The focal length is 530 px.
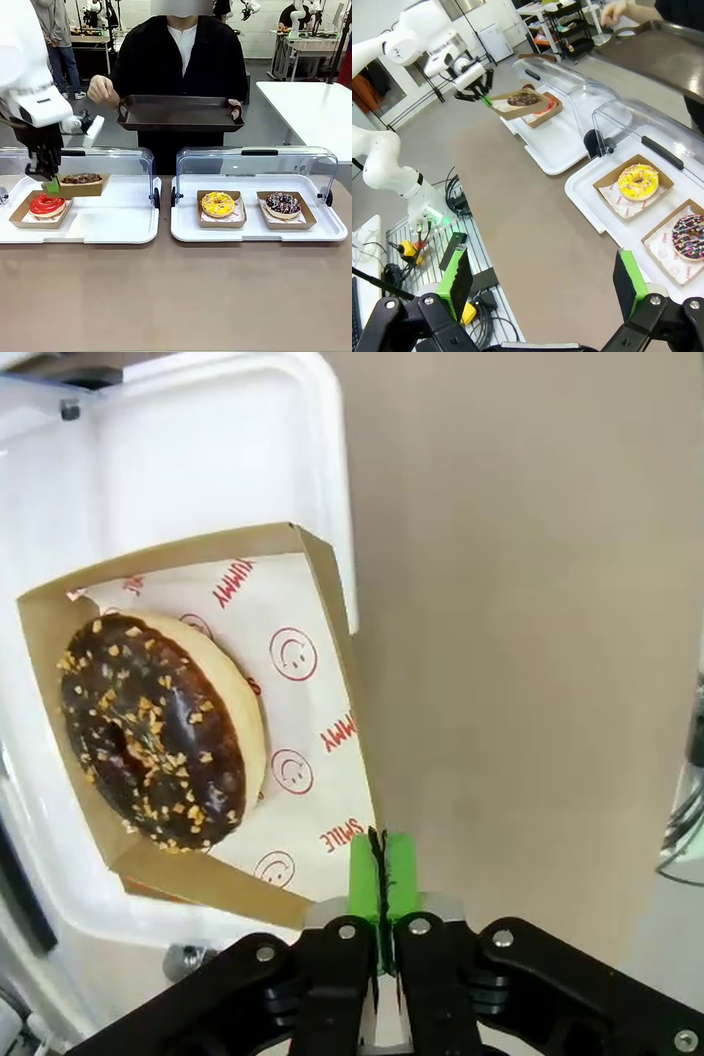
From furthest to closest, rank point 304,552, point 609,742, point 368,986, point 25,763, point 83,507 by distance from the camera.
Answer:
point 25,763 > point 609,742 > point 83,507 > point 304,552 > point 368,986

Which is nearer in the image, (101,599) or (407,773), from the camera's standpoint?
(101,599)

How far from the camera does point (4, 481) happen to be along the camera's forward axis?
302 millimetres

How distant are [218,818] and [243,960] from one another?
76 mm

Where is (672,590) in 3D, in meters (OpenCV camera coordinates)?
(0.214, -0.076, 0.306)

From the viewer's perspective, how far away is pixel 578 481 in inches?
11.30

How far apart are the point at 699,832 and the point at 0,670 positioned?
71.0cm

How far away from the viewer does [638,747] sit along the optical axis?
0.349 m

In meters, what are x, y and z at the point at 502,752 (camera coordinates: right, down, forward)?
(0.105, 0.034, 0.359)

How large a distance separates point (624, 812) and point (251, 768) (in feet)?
1.068

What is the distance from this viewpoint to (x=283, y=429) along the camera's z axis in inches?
11.13

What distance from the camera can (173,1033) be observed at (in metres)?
0.075

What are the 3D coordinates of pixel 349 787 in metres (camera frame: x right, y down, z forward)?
(-0.001, 0.027, 0.167)

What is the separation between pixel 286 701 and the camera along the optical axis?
164mm

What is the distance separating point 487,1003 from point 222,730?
0.338ft

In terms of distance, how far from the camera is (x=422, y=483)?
0.972 ft

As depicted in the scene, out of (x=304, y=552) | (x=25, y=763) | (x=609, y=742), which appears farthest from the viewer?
(x=25, y=763)

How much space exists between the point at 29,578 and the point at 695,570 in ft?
1.530

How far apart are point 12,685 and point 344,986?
0.388 metres

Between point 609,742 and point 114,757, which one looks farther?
point 609,742

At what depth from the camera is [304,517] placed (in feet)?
0.997

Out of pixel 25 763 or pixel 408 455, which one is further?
pixel 25 763

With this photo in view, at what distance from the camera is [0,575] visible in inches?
12.95
